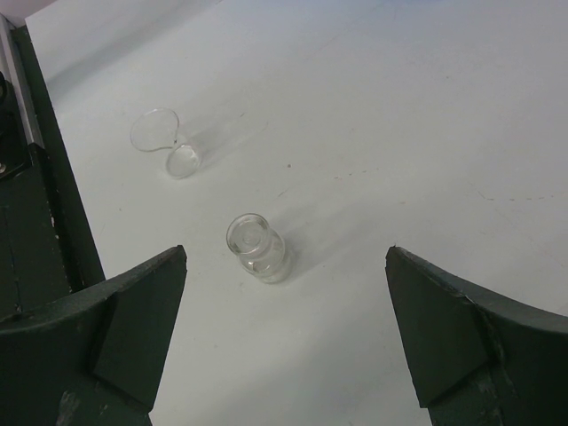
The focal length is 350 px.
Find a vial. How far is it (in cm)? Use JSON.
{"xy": [259, 248], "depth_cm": 28.2}
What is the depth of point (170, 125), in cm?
46.9
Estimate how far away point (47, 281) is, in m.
0.40
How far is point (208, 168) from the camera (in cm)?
42.9
